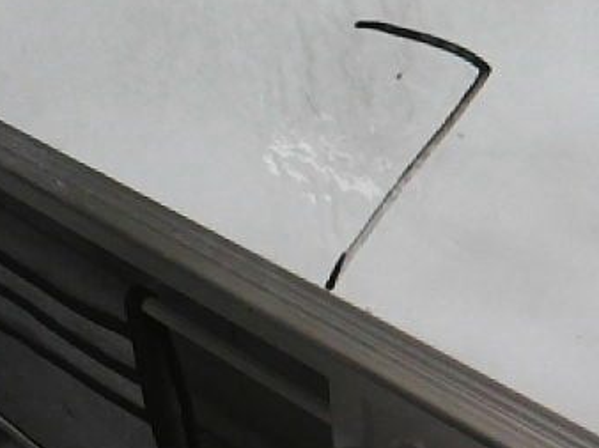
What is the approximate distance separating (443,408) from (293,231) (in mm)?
87

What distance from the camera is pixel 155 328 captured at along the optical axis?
513mm

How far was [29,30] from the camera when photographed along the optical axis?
40.6cm

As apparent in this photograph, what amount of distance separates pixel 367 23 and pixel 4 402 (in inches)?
22.73

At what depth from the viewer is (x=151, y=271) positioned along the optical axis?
373 millimetres

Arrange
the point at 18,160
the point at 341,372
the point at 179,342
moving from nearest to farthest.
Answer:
the point at 341,372 < the point at 18,160 < the point at 179,342

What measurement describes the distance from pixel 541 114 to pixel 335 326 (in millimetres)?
101

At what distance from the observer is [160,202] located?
0.359 m

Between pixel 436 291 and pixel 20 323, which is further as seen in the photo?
pixel 20 323

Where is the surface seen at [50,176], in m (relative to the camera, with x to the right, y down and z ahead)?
(-0.106, -0.020, 0.389)

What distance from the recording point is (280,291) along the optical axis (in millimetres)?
320

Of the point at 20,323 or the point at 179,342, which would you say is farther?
the point at 20,323

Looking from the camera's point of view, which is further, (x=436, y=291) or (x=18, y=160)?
(x=18, y=160)

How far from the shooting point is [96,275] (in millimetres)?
504

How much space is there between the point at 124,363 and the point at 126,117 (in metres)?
0.216

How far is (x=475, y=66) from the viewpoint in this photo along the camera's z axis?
0.935ft

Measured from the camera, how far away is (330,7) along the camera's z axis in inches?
12.56

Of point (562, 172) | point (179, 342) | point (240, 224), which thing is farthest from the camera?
point (179, 342)

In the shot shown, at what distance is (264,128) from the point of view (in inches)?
13.08

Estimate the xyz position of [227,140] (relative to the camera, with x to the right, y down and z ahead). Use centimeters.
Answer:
(-2.7, -3.2, 34.2)

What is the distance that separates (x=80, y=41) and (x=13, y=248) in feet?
0.697

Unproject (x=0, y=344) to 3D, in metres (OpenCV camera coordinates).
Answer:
(-0.224, 0.092, 0.680)

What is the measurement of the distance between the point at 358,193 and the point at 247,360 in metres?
0.169
